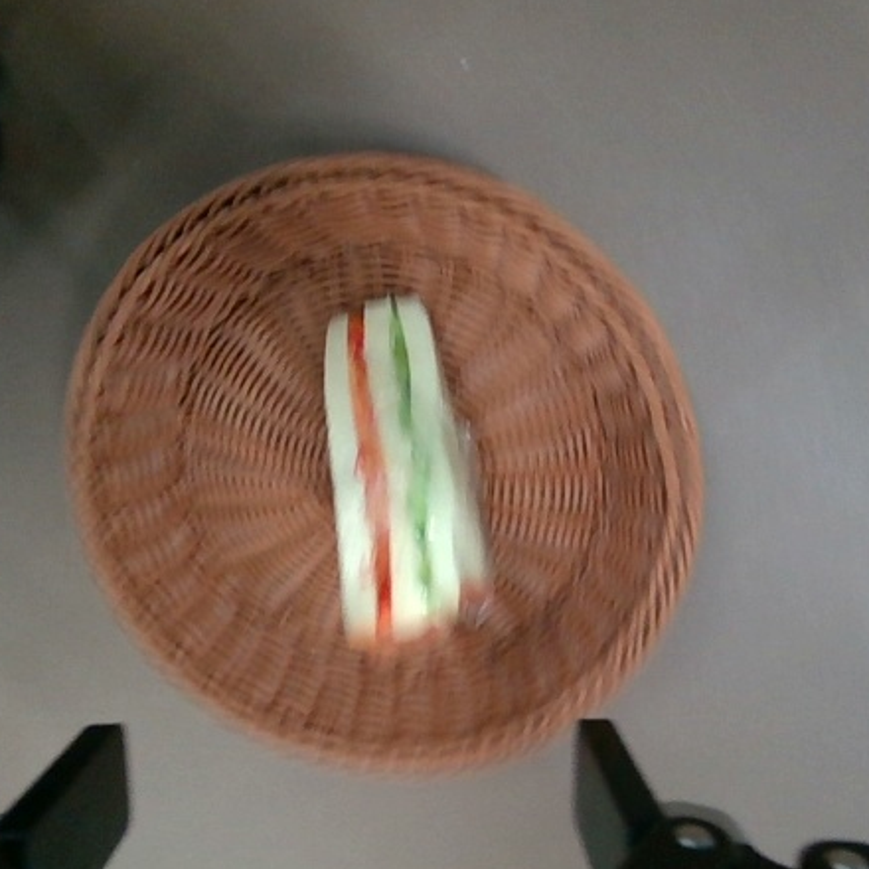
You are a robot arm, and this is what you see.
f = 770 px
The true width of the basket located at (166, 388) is 29.0 cm.
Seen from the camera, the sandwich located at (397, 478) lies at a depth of 32.0 cm.
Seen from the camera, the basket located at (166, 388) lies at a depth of 37.4 cm.
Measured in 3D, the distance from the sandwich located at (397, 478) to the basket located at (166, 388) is 13.6 cm.
